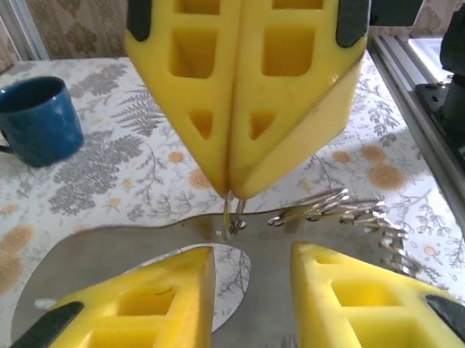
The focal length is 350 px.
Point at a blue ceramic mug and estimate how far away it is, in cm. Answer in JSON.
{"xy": [32, 120], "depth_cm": 39.4}
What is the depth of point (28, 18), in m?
0.718
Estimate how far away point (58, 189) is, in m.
0.404
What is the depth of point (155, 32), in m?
0.073
